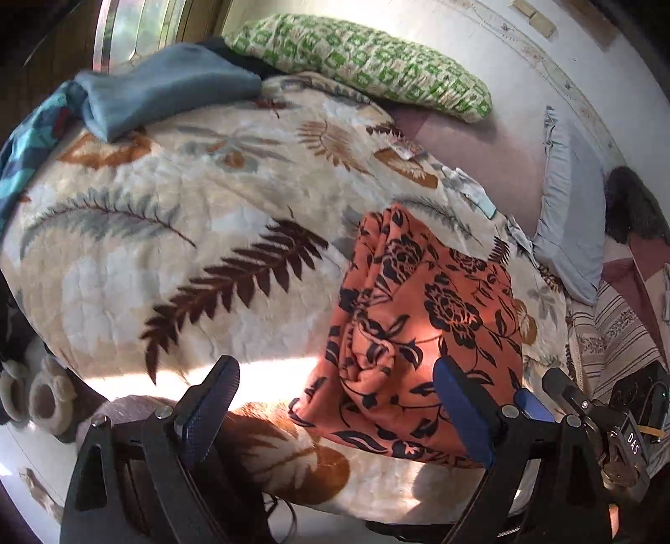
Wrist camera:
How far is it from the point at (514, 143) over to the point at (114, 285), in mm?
903 millimeters
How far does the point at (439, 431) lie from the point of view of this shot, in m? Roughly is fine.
0.15 meters
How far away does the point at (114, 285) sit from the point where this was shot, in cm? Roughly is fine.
15 centimeters
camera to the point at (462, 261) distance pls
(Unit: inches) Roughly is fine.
11 inches
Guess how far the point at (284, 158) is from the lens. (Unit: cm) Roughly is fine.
32 centimeters
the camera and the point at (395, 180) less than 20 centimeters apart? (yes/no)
no
